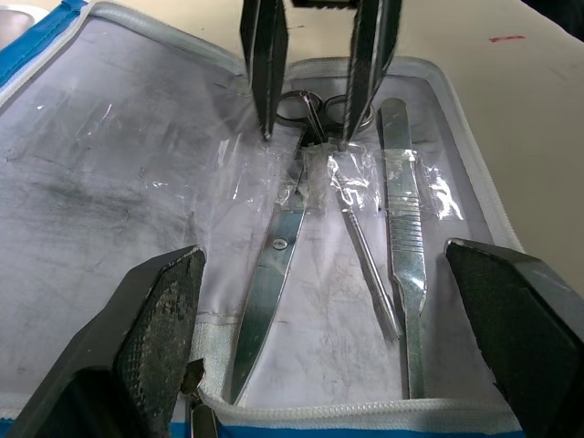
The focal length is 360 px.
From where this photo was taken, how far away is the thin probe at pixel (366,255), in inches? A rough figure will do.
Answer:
4 in
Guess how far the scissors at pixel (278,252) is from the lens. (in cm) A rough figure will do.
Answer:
10 cm
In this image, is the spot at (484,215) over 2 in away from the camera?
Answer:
yes
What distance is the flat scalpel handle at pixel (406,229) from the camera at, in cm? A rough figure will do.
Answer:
11 cm
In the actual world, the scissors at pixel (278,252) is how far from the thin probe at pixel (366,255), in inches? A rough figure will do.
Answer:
1 in
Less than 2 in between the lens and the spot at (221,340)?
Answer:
no
